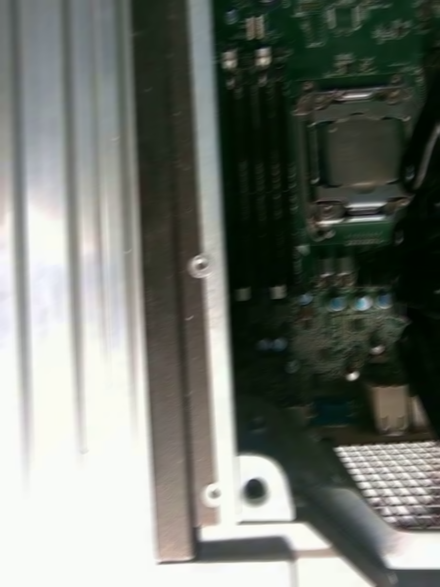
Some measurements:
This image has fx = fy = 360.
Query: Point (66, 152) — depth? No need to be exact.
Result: About 10 in from the camera.
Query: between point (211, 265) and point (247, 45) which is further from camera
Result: That would be point (247, 45).
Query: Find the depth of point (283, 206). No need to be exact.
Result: The camera is 9 in from point (283, 206).
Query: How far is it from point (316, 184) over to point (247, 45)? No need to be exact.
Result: It's about 4 in.
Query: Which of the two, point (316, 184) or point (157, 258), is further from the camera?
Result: Farther: point (316, 184)
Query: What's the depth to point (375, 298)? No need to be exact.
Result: Its depth is about 9 in.
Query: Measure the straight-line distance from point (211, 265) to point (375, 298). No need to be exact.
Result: It's about 7 in.
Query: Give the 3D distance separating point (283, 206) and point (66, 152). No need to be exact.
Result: About 7 in, straight-line.
